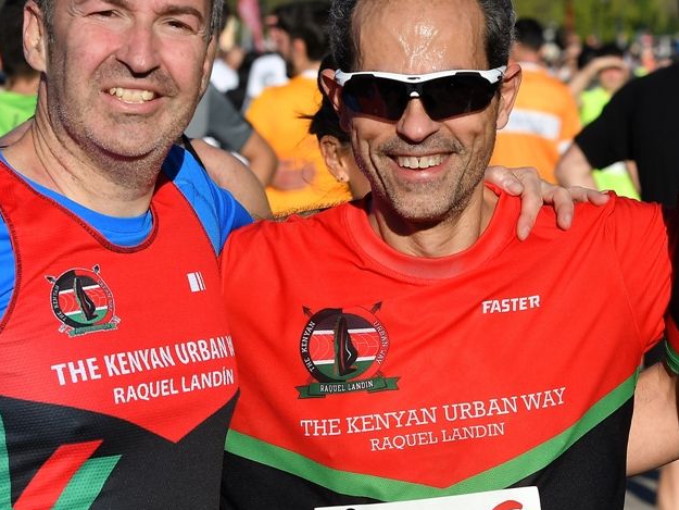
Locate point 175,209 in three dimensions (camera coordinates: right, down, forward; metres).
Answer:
(-0.34, -0.10, 3.74)

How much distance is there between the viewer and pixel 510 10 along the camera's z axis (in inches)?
147

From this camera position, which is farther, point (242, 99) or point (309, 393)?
point (242, 99)

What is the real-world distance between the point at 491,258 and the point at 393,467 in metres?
0.48

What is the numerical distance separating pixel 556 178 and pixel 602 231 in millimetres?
4863

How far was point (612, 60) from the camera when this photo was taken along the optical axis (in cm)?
1466

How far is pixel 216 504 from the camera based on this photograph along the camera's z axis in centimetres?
356

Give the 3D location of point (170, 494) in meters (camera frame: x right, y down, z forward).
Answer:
(-0.32, 0.46, 3.42)

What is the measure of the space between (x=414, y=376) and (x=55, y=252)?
75cm

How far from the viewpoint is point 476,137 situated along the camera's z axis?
358cm

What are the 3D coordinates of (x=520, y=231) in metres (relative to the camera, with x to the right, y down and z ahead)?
(0.38, -0.05, 3.71)

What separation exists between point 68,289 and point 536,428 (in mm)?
969

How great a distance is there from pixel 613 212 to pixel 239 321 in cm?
87

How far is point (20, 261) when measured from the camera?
10.9 feet

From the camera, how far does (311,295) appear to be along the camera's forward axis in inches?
143

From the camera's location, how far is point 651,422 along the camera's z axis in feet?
12.6

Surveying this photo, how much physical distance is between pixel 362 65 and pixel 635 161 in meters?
4.69

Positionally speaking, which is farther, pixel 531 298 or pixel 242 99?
pixel 242 99

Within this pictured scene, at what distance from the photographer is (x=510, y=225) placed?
3.75m

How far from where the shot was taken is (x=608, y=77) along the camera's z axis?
50.1 feet

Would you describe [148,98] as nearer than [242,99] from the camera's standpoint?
Yes
